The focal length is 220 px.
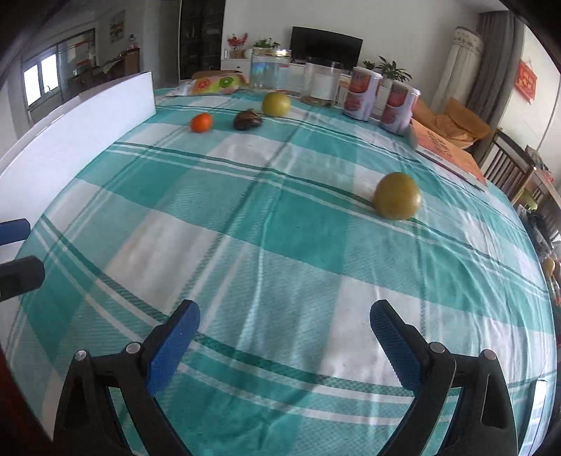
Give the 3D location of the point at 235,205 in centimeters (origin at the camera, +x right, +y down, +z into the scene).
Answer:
(-4.2, -3.2, 18.6)

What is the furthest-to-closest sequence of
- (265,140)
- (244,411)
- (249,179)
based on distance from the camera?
(265,140)
(249,179)
(244,411)

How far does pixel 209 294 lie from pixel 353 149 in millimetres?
279

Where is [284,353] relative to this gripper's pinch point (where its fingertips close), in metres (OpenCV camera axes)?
(-0.001, 0.030, -0.013)

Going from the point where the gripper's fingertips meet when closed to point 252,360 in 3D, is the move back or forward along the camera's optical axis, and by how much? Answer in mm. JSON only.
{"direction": "back", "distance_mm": 18}

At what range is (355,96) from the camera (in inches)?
13.89

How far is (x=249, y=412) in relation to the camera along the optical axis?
9.1cm

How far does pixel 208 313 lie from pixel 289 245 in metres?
0.079

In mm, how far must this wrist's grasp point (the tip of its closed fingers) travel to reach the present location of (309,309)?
19

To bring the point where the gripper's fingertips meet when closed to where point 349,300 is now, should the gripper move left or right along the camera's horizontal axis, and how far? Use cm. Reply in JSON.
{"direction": "right", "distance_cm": 4.5}

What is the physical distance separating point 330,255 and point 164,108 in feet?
1.487

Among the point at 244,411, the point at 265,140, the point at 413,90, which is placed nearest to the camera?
the point at 244,411

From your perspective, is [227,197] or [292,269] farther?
[227,197]

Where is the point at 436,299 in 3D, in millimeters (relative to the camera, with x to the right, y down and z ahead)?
(135, 51, 151)

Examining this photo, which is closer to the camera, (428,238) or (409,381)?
(409,381)

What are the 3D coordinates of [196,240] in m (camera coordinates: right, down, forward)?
(-0.068, 0.000, 0.158)

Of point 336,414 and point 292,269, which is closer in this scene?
point 336,414

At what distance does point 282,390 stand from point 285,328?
0.130ft

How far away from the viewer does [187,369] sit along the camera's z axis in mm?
101

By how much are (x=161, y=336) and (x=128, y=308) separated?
73 millimetres

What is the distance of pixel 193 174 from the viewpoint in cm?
20.8

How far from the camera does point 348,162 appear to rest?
261 millimetres

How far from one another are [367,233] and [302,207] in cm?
6.5

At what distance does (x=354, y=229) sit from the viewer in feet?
0.615

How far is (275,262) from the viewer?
0.156 meters

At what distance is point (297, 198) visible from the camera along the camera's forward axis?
0.202 meters

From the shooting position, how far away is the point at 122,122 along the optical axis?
9.94 inches
